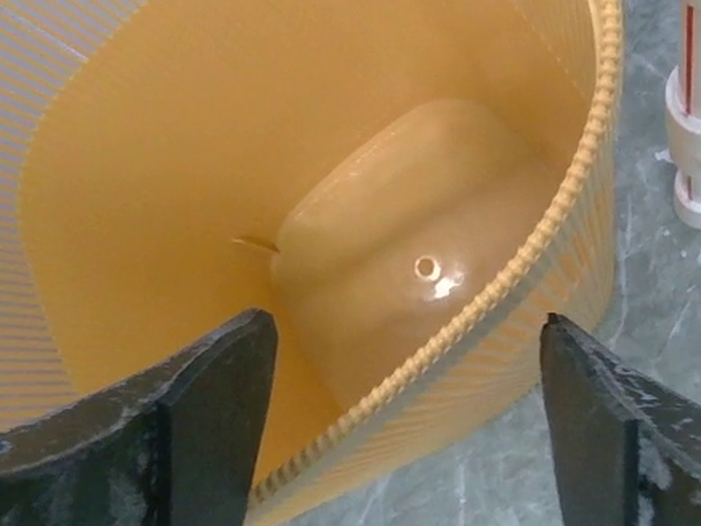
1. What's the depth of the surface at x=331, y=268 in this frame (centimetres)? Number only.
47.7
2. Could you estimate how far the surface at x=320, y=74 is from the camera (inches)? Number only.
15.7
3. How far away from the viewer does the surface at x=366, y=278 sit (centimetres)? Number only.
46.4
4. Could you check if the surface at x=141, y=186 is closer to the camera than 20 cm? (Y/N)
N
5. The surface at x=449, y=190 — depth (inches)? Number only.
17.7
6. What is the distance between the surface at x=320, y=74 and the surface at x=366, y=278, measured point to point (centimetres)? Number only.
13.8
